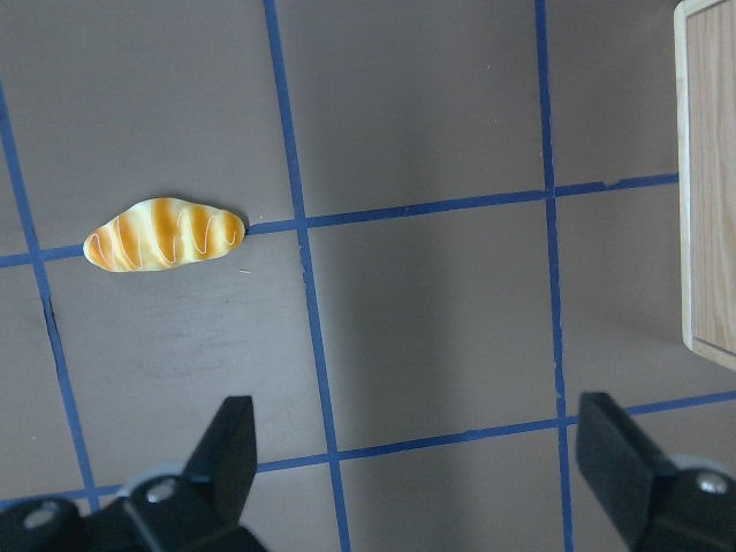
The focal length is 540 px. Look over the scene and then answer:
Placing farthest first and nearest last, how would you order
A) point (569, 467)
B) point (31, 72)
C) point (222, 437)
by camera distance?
point (569, 467)
point (31, 72)
point (222, 437)

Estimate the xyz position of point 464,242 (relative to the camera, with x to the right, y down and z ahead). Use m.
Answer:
(0.094, -0.033, 0.524)

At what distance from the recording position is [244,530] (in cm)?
8.0

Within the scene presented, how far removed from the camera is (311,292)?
0.528 m

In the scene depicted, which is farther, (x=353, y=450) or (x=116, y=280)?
(x=353, y=450)

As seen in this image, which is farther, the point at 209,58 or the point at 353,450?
the point at 353,450

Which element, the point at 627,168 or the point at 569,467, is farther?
the point at 569,467

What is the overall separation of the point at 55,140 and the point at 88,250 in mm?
106

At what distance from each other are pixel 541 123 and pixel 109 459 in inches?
21.33

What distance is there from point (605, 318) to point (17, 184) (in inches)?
22.77

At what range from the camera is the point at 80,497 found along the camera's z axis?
0.557 m

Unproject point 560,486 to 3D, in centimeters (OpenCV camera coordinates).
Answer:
(20.6, 22.6, 57.3)

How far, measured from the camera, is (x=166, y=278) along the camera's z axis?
1.716ft

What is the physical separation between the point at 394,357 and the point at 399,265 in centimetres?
9.4

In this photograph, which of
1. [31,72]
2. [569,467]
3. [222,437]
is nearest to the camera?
[222,437]

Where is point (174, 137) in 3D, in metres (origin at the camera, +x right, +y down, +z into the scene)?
(-0.178, -0.128, 0.500)

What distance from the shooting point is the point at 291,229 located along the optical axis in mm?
516

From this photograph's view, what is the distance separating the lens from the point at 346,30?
48.7cm

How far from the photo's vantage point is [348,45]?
0.489 meters

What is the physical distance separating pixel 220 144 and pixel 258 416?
27.0 cm

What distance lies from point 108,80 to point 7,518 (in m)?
0.485

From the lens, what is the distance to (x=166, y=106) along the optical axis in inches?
19.47

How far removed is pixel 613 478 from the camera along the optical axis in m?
0.121
